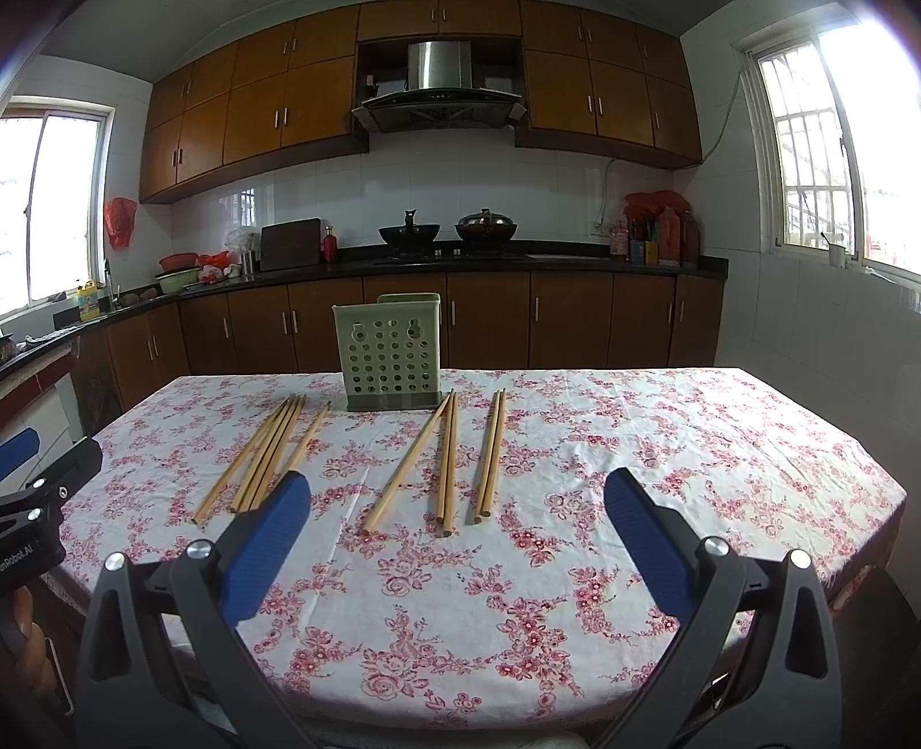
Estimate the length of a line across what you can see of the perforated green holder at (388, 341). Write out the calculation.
Actual span ≈ 12.7 cm
Edge pixels: (340, 353), (439, 350)
Span in the image = √((439 - 340)² + (353 - 350)²) = 99 px
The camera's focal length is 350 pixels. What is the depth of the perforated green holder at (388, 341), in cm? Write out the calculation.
Depth = focal length × actual span / span in the image = 350 × 12.7 / 99 = 44.9 cm
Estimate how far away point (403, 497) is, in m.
0.298
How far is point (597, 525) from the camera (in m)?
0.254
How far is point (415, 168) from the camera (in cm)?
183.5
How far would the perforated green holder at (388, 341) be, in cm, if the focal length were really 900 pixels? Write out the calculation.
Depth = focal length × actual span / span in the image = 900 × 12.7 / 99 = 115.5 cm
